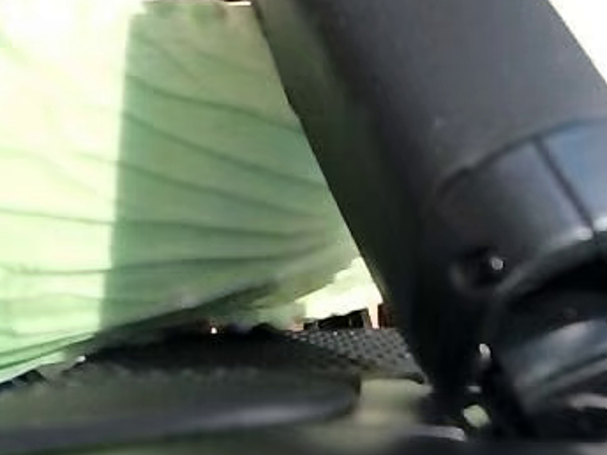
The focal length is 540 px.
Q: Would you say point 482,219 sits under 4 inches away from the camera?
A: yep
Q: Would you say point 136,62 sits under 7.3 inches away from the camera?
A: yep
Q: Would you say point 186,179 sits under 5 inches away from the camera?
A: yep
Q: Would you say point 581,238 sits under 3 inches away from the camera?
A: yep
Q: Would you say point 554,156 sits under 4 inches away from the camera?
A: yep
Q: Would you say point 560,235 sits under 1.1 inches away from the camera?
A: nope
